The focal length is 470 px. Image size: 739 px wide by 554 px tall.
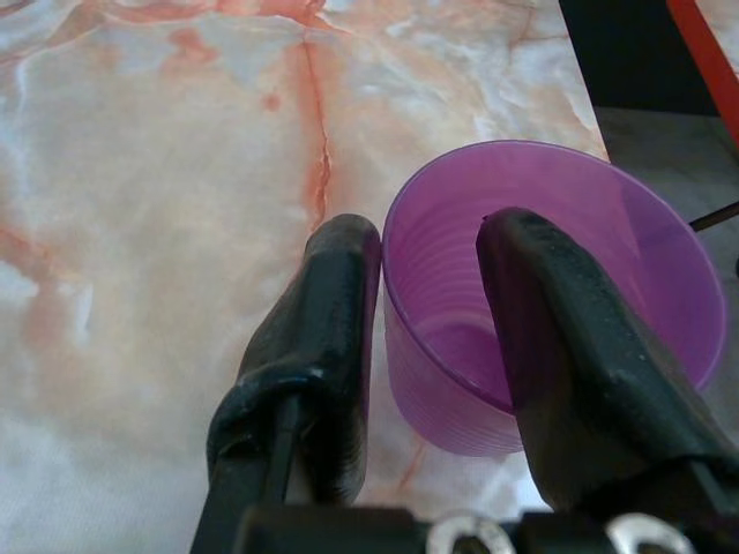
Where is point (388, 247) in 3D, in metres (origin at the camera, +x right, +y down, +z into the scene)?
(0.005, -0.004, 0.107)

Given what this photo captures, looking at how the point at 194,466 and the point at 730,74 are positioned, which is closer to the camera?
the point at 194,466

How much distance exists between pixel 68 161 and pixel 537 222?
0.714ft

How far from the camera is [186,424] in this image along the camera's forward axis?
150 millimetres

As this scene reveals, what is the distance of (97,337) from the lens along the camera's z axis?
16.6 centimetres

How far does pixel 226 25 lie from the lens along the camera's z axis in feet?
0.961

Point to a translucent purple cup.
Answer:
(445, 313)

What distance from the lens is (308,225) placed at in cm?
20.2

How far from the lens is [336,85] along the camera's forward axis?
0.862ft

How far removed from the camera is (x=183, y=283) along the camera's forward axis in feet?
0.594

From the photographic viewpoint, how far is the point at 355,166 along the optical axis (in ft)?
0.739

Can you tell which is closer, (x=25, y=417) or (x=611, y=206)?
(x=611, y=206)

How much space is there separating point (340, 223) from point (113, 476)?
11.1 cm

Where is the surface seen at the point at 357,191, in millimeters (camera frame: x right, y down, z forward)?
(-4, -35, 216)

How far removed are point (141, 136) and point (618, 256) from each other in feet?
0.703

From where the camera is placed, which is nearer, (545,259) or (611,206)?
(545,259)

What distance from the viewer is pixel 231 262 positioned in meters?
0.188

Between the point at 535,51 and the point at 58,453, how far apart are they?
32.3 centimetres
